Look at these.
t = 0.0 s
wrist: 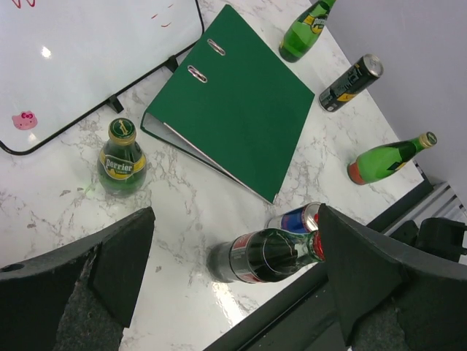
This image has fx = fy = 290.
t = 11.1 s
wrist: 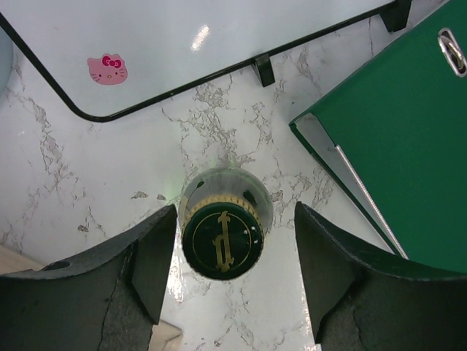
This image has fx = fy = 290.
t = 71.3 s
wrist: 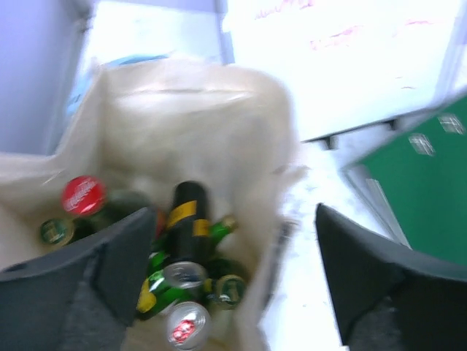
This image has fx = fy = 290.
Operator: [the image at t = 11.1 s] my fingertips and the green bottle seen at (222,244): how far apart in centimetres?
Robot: 6 centimetres
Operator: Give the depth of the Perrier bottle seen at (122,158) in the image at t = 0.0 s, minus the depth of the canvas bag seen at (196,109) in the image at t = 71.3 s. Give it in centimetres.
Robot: 5 centimetres
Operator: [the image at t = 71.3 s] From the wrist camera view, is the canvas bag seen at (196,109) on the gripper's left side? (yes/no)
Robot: yes
